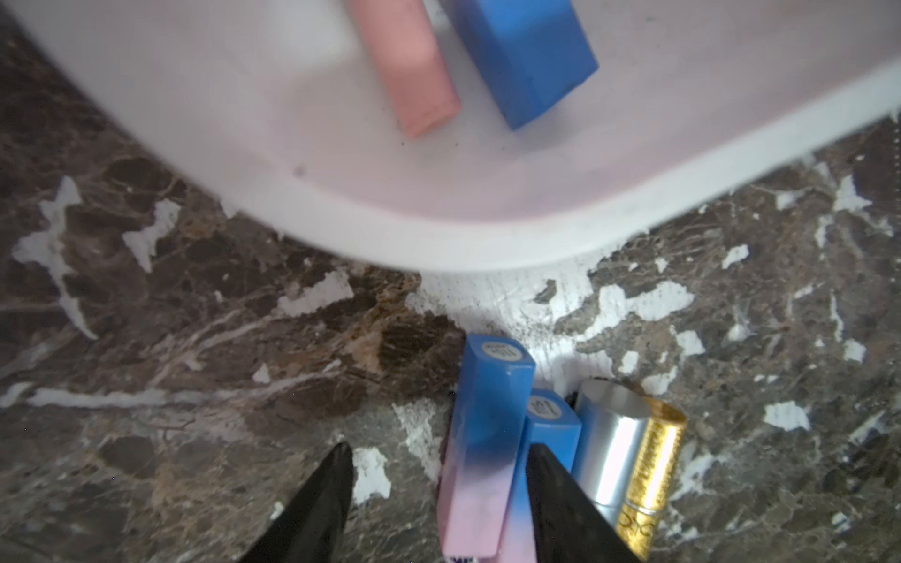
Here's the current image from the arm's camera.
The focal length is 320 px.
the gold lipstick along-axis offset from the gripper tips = 0.014m
